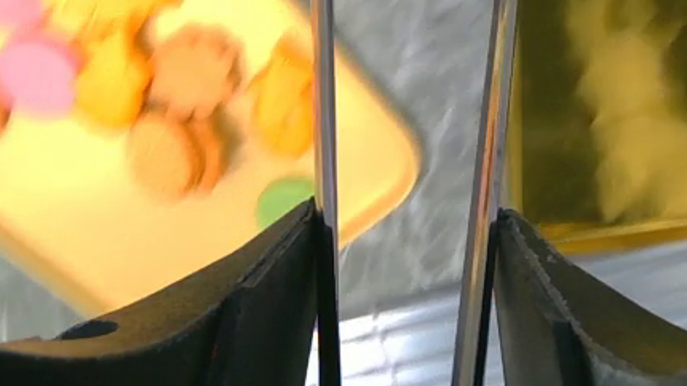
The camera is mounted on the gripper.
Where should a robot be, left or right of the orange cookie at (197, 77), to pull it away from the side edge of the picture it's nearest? right
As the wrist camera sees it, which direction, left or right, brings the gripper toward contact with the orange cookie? left
